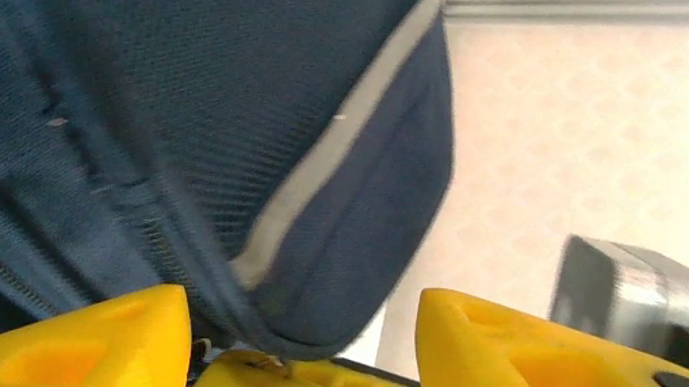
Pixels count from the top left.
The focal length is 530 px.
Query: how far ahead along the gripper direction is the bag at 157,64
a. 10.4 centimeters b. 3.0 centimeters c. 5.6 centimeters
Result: b
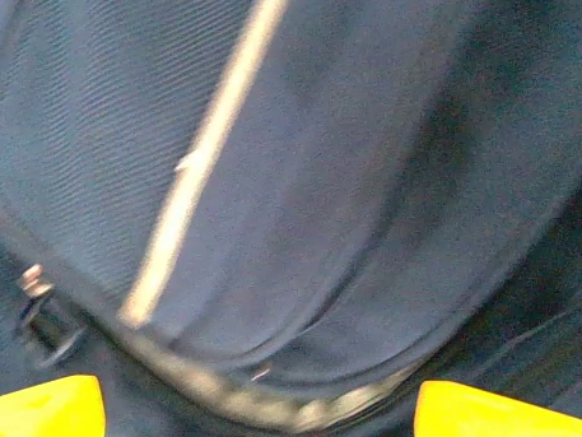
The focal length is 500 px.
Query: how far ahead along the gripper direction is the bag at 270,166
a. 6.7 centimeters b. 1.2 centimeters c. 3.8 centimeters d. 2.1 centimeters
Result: a
